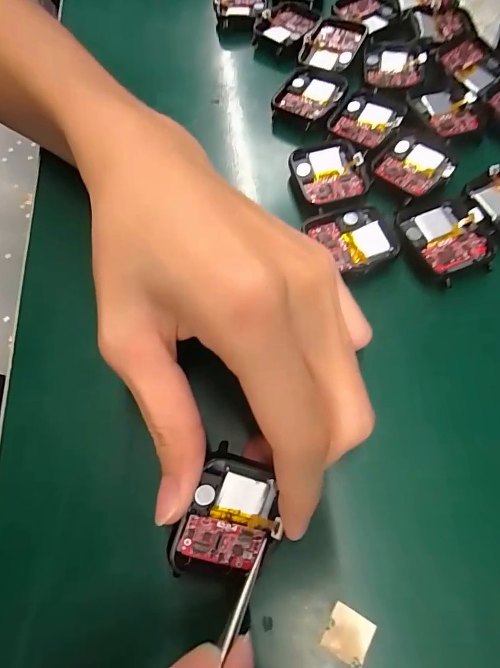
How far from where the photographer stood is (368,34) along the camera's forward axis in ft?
0.797

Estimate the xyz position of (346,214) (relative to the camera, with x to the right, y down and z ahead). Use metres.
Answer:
(0.050, -0.062, 0.188)

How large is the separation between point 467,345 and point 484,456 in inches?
2.71

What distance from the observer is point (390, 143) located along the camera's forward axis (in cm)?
20.4

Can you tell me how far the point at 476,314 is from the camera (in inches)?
7.62

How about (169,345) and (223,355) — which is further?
(169,345)

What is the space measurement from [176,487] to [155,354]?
1.79 inches

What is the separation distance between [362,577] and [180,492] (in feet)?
0.583

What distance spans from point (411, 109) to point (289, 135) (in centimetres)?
7.2

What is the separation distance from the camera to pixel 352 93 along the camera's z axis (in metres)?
0.221

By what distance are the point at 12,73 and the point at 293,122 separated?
14.9 centimetres

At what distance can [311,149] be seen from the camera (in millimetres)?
205

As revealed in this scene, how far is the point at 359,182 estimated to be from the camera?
7.73 inches

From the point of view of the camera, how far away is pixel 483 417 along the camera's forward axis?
0.212 metres

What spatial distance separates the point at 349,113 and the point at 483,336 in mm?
151

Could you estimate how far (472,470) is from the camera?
0.216 metres

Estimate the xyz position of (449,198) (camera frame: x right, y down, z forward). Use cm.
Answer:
(10.4, -7.1, 18.9)

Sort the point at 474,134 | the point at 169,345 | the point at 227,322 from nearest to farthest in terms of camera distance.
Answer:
1. the point at 227,322
2. the point at 169,345
3. the point at 474,134

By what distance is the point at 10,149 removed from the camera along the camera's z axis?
1.281 meters

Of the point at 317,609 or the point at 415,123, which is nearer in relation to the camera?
the point at 415,123

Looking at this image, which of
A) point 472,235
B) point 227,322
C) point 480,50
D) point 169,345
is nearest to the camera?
point 227,322

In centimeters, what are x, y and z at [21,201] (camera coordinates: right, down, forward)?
(-77.4, -44.9, 123.0)
